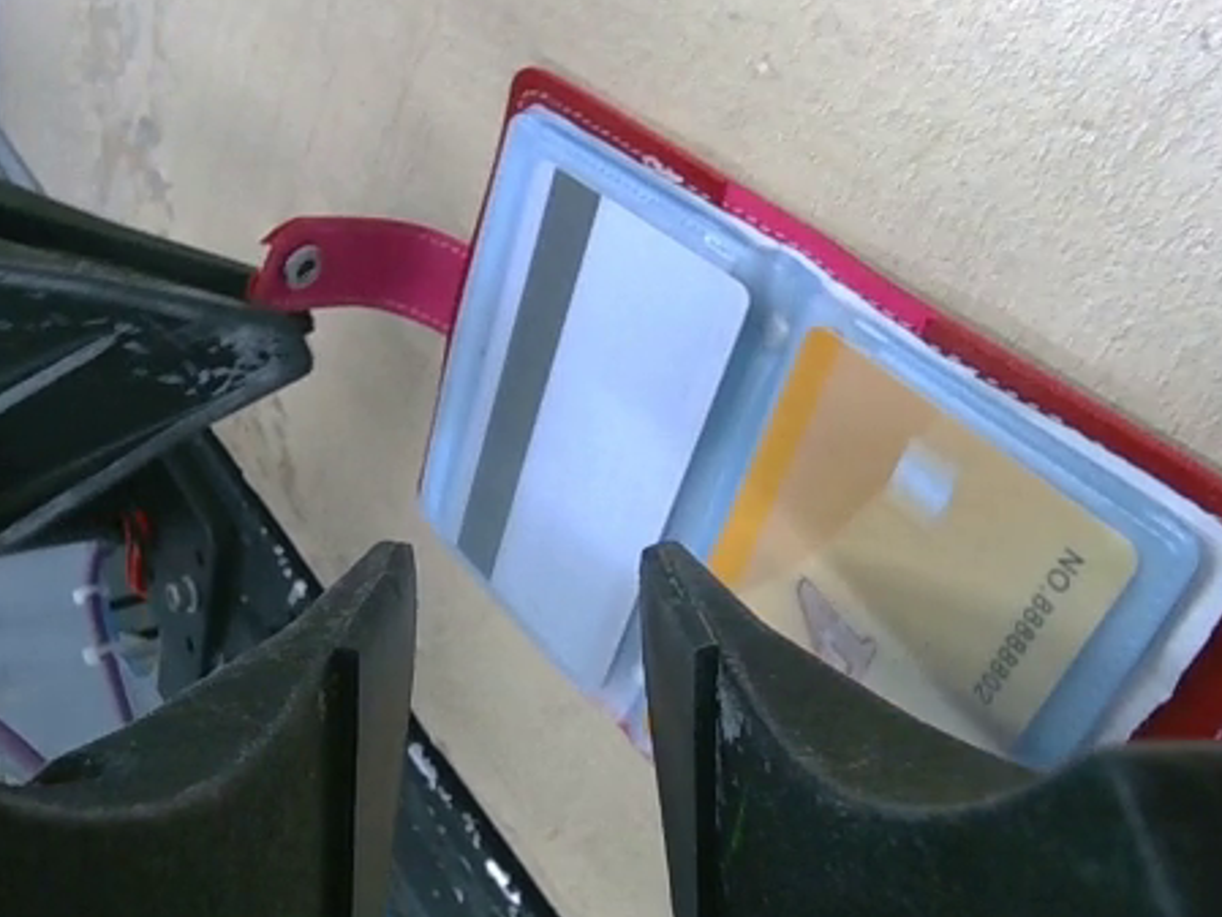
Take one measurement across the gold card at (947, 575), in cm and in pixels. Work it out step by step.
Actual span ≈ 5.2 cm
Edges: (759, 449), (1073, 660)
Span in the image = √((1073 - 759)² + (660 - 449)²) = 378 px
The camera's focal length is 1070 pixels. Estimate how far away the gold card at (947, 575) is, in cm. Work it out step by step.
Depth = focal length · actual span / span in the image = 1070 · 5.2 / 378 = 14.7 cm
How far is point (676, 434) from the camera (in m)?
0.176
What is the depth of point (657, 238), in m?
0.173
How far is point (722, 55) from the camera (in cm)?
17.0
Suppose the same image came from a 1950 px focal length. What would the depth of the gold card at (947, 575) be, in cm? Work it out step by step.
Depth = focal length · actual span / span in the image = 1950 · 5.2 / 378 = 26.8 cm
